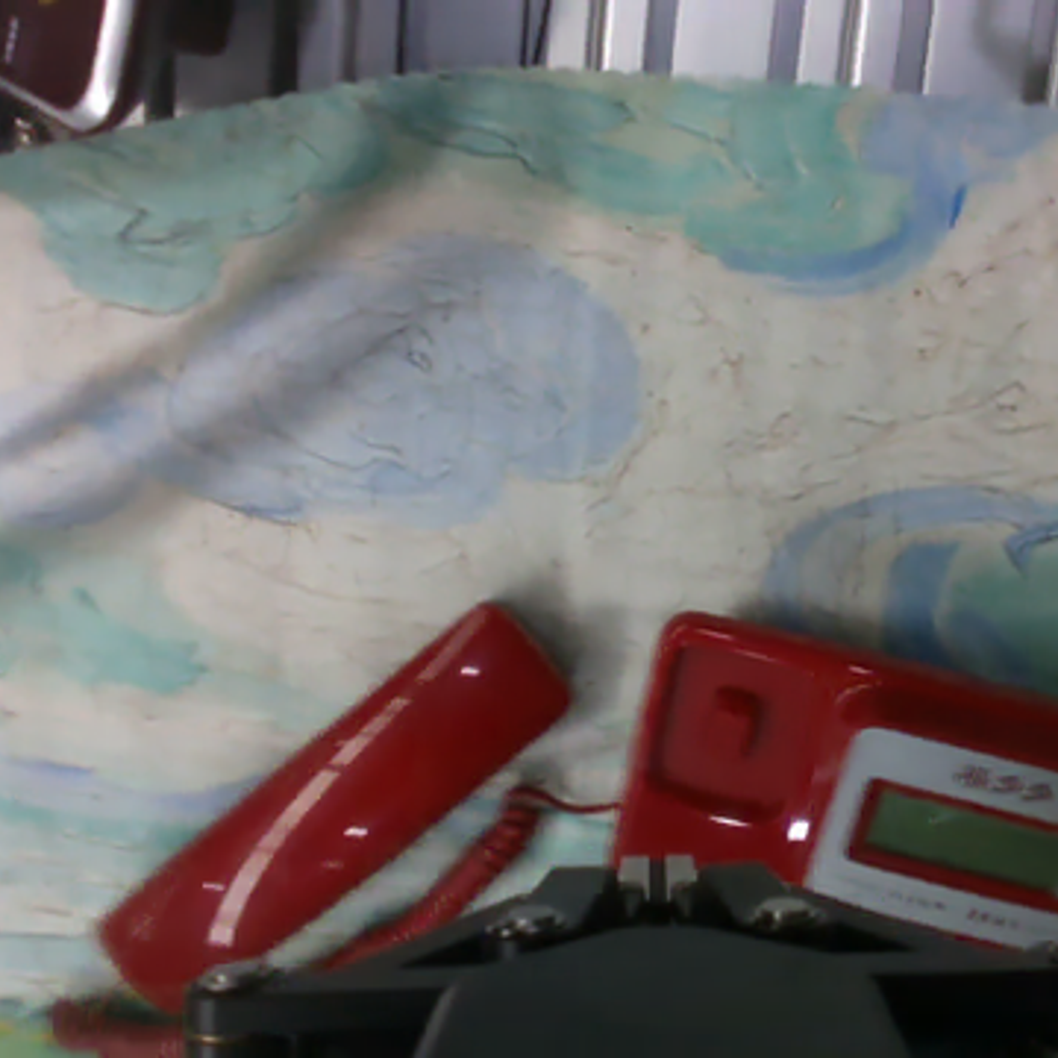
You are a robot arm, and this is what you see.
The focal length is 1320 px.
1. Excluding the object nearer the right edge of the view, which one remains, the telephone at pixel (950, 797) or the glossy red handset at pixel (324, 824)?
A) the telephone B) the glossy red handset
B) the glossy red handset
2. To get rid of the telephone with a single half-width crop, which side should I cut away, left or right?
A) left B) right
B) right
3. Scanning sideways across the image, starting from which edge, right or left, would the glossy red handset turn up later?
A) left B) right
B) right
